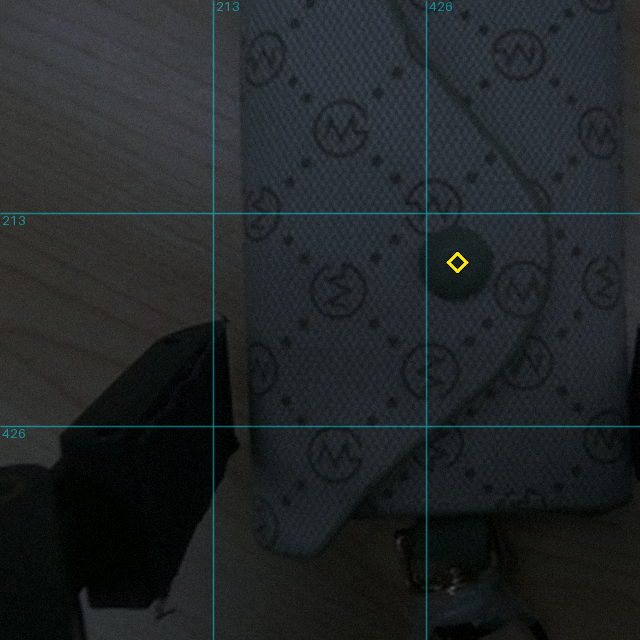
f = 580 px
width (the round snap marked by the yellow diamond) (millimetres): 10
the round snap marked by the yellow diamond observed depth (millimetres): 86
